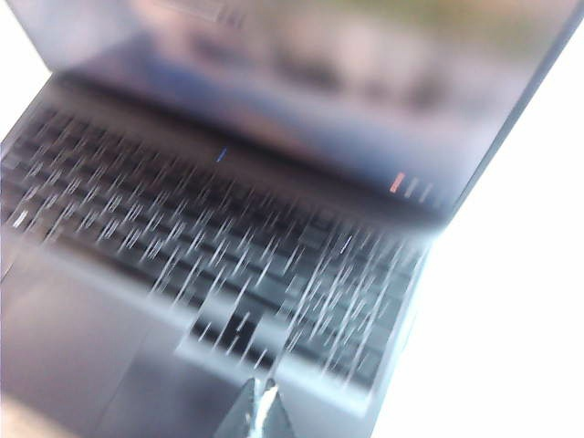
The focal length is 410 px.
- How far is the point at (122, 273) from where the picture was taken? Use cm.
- 30.3 cm or so.
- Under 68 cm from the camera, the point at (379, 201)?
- Yes
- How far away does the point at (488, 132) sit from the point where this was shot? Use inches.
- Approximately 8.4 in.
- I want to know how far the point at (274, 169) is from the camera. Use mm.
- Roughly 321 mm.
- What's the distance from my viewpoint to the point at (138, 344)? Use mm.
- I'd estimate 285 mm.
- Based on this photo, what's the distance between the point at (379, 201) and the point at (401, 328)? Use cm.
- Roughly 9.1 cm.
